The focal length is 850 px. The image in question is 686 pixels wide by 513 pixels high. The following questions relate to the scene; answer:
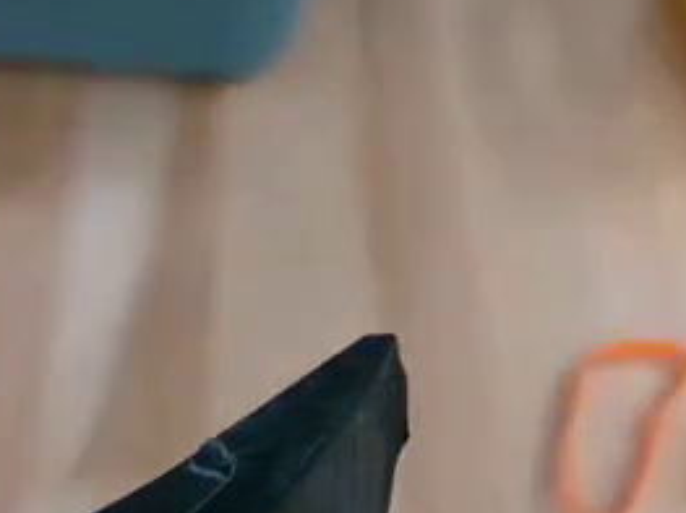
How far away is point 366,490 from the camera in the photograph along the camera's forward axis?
8.9 centimetres

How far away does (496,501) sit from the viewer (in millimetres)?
240

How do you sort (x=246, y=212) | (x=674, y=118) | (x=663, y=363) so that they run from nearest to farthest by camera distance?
(x=663, y=363) < (x=246, y=212) < (x=674, y=118)

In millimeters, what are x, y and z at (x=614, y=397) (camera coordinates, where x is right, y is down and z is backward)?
(87, 45, -263)

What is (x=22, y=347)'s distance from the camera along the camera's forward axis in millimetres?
257

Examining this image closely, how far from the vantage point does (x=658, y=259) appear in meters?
0.300

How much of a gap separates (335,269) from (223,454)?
208mm

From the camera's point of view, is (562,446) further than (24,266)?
No

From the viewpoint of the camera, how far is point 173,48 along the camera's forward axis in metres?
0.308

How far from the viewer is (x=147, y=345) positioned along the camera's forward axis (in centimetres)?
26.1

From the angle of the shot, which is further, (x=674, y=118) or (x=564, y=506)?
(x=674, y=118)

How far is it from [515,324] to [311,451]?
0.691ft

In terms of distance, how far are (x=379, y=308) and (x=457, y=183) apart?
0.212 ft

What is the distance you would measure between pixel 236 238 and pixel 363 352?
0.627ft

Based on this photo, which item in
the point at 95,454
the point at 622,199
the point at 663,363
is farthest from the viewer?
the point at 622,199

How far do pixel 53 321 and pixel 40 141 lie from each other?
72mm

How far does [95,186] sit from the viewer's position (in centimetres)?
29.5

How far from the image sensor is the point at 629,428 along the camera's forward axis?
10.12 inches

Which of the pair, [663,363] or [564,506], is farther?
[663,363]

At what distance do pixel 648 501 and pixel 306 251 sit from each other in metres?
0.134

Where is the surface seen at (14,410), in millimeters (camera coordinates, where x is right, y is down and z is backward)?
(-85, 41, -246)

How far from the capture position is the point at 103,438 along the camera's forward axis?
24.3 cm

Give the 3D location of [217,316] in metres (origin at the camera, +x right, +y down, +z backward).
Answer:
(-0.036, 0.018, -0.269)
